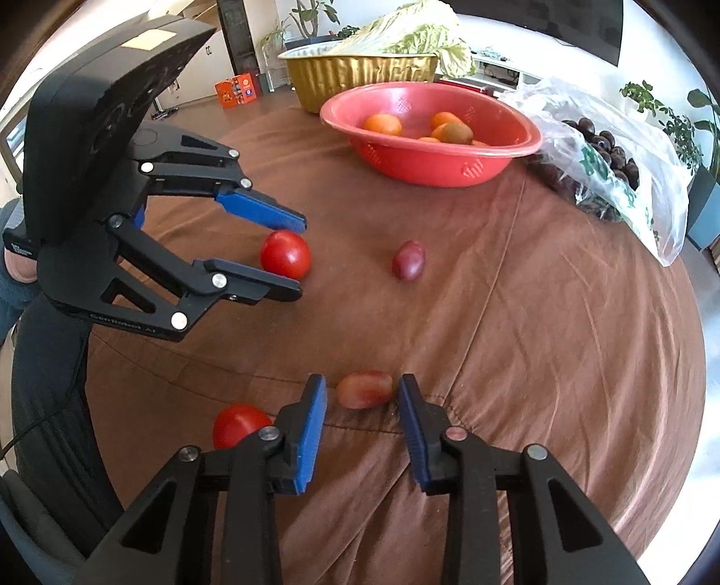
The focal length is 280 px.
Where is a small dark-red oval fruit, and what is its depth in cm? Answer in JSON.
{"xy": [408, 261], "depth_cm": 15.1}
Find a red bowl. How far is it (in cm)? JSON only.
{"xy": [408, 159], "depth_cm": 16.8}
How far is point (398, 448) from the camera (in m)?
0.11
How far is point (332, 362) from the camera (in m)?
0.14
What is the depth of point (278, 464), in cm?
6.8
